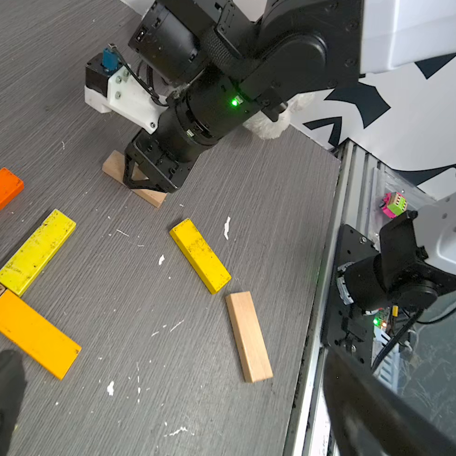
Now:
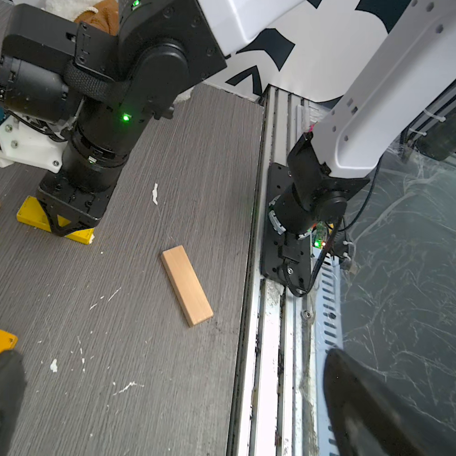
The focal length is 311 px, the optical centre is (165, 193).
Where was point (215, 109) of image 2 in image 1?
[294, 151]
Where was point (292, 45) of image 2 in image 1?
[387, 107]
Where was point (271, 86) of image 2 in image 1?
[350, 141]
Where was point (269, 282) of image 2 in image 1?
[327, 353]
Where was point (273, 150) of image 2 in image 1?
[345, 210]
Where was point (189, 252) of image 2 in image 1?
[254, 300]
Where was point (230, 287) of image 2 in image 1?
[289, 348]
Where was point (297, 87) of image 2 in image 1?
[377, 148]
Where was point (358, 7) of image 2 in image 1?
out of view
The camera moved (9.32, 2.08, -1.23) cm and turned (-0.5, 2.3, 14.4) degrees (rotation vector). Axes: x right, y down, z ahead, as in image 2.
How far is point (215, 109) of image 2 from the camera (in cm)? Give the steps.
Same point in image 1: (294, 151)
Lens distortion: small, but non-square pixels can throw off triangulation
Depth by eye ≈ 59.4 cm
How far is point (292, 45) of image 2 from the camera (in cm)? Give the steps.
Same point in image 1: (387, 107)
Lens distortion: small, but non-square pixels can throw off triangulation
Depth by eye ≈ 61.1 cm
